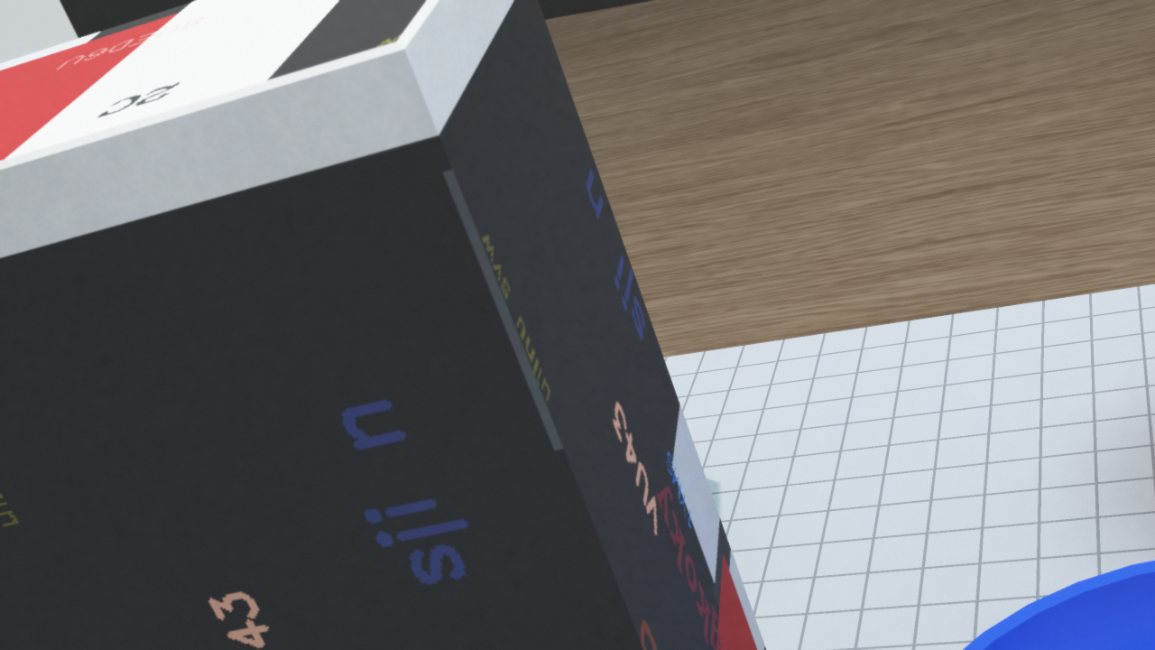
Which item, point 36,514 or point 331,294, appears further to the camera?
point 36,514

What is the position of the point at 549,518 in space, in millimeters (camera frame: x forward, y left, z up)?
(190, 4, -25)

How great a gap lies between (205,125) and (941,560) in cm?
20.3

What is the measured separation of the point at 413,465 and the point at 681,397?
0.228m

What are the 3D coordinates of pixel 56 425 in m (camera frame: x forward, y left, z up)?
(0.193, 0.068, -0.013)

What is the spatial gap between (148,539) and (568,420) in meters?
0.060

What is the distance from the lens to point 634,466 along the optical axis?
0.216m

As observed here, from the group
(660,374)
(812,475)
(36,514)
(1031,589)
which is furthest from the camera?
(812,475)

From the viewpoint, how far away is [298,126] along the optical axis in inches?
6.61

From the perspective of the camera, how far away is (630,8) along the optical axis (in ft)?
13.269

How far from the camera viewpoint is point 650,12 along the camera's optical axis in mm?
3947

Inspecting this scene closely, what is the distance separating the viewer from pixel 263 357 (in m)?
0.184

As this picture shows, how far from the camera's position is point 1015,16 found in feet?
9.894

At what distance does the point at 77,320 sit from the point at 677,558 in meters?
0.096

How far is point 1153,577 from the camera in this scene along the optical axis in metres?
0.257

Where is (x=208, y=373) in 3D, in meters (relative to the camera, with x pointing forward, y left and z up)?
(0.186, 0.046, -0.006)

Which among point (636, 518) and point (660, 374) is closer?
point (636, 518)

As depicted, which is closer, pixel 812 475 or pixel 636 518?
pixel 636 518

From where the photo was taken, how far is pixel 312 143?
0.169 m

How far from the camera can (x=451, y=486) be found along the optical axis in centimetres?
19.0

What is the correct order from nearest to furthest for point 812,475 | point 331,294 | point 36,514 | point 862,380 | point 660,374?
point 331,294 → point 36,514 → point 660,374 → point 812,475 → point 862,380

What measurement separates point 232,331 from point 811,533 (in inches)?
7.45

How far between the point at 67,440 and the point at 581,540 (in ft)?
0.224
